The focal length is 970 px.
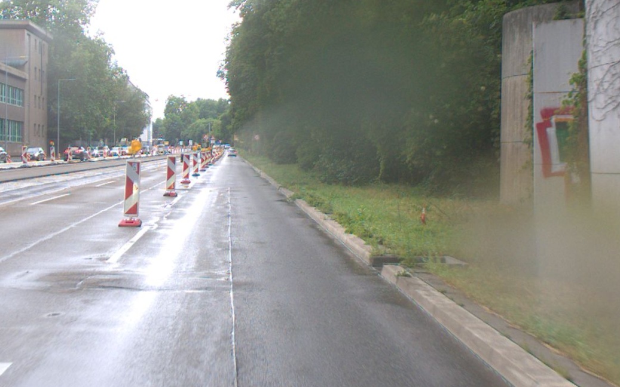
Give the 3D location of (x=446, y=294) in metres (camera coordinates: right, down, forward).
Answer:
(1.35, 0.95, 9.73)

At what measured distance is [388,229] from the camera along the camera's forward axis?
635 inches

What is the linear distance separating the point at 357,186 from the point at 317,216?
771 centimetres

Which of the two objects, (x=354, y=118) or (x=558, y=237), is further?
(x=354, y=118)

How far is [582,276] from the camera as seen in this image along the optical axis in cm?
1155

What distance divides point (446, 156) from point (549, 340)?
18079 millimetres

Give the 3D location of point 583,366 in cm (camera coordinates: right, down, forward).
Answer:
(182, 110, 662)

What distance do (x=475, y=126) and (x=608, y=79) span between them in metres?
11.8

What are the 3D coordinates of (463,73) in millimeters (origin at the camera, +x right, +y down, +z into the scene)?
(4060, -3041, 25788)

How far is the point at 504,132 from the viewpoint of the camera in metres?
24.1

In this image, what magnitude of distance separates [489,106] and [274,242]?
11.3 m

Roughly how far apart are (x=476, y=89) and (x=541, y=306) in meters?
16.9

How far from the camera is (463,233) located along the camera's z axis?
15267mm

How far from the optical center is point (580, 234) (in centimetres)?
1594

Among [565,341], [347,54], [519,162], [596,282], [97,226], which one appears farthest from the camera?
[347,54]

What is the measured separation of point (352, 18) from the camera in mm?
33996

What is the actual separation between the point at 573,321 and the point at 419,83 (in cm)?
1752

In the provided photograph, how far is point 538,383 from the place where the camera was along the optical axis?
6315 mm

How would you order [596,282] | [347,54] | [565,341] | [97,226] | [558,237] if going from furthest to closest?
[347,54] > [97,226] > [558,237] > [596,282] > [565,341]

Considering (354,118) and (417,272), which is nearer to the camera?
(417,272)

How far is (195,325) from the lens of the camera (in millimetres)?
8326

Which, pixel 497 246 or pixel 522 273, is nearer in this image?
pixel 522 273

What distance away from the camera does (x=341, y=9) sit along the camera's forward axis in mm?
33569
